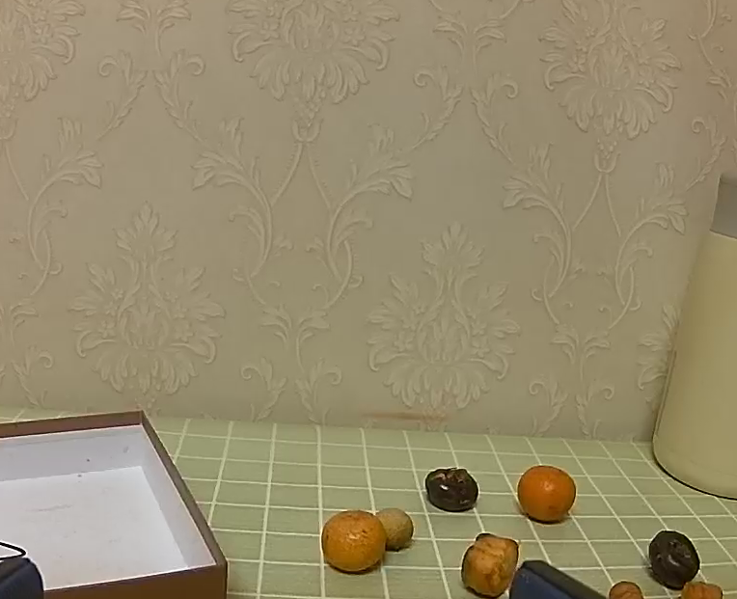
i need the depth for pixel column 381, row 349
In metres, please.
Close to 0.647 m.
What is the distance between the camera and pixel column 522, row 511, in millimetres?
Depth: 516 mm.
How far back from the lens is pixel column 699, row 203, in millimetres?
Its depth is about 645 mm.
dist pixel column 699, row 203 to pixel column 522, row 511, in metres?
Estimated: 0.353 m.
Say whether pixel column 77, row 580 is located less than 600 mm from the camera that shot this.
yes
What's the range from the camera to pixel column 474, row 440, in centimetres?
63.5 cm or so.
